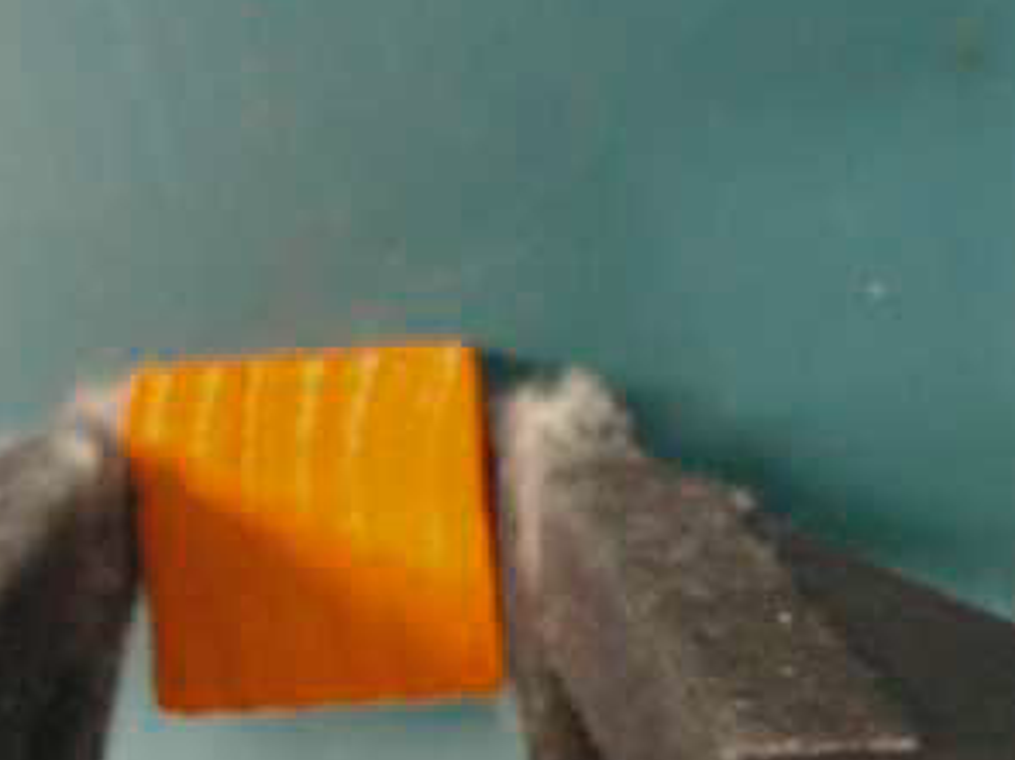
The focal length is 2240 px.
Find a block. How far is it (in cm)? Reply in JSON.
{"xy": [307, 520], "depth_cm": 17.0}
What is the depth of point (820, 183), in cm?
17.4
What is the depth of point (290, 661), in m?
0.170
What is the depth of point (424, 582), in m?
0.169
